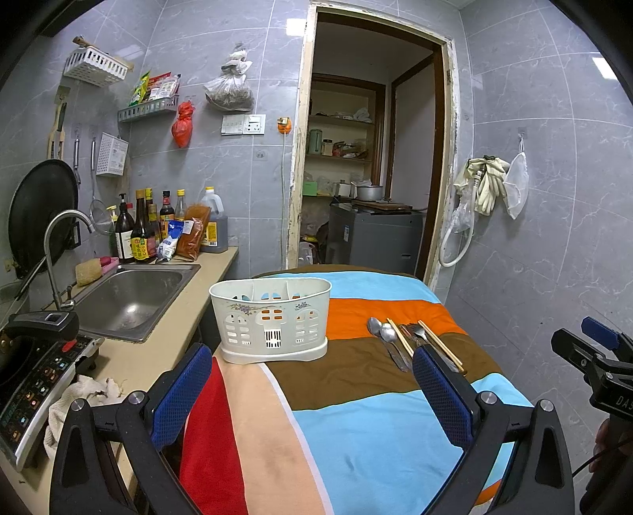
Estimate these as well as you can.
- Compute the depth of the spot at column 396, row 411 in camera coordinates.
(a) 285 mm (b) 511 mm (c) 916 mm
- a
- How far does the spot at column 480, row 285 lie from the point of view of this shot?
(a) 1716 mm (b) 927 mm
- b
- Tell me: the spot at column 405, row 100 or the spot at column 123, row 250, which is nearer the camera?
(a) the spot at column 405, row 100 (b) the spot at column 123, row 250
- b
